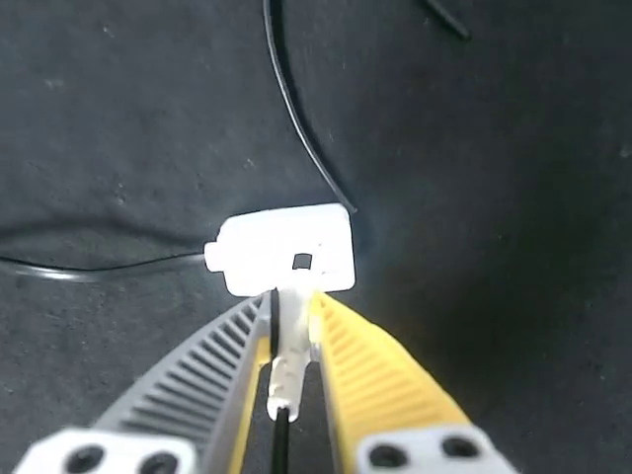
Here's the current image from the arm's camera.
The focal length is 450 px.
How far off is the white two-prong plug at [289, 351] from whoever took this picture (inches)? About 5.2 in
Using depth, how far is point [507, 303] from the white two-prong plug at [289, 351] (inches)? About 4.4 in
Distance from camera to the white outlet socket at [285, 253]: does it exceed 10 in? No
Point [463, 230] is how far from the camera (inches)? About 7.1 in
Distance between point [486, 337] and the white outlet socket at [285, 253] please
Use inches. About 4.0 in
